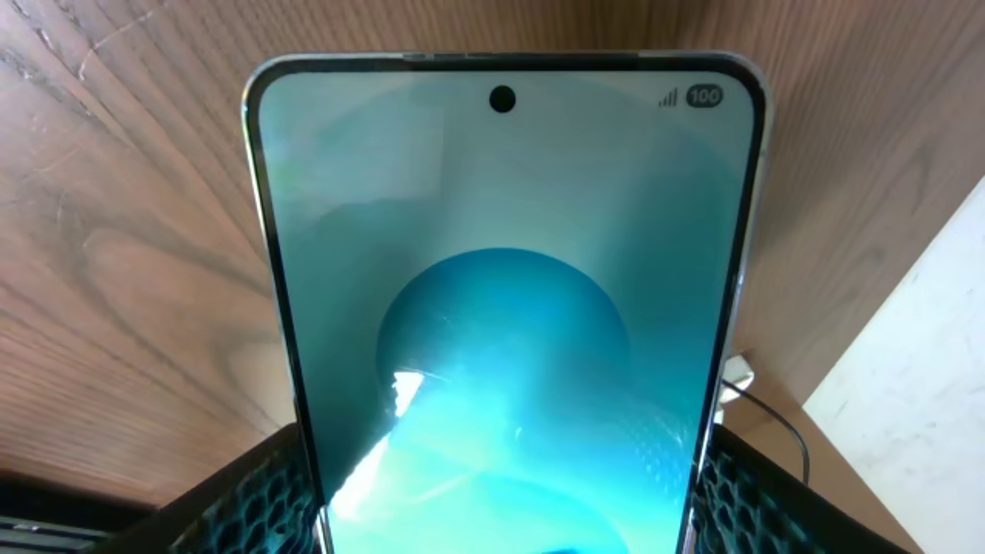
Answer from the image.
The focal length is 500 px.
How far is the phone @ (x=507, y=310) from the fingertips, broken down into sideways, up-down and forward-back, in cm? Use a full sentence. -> The hand-frame displacement from the fingertips to the phone @ (x=507, y=310) is 0.3 cm to the right, 3.4 cm up and 0.4 cm back.
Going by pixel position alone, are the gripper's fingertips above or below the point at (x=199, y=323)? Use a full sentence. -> The gripper's fingertips appear below the point at (x=199, y=323) in the frame.
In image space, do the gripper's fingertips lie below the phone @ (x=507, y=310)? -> Yes.
